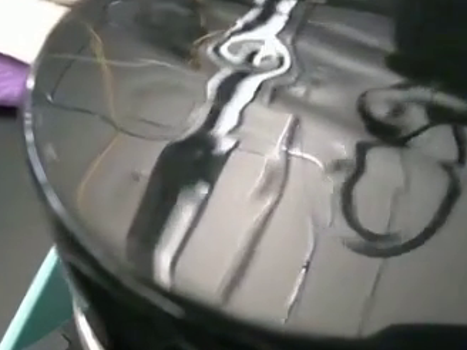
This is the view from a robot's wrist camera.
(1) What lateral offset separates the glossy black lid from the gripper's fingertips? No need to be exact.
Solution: Right 11 mm
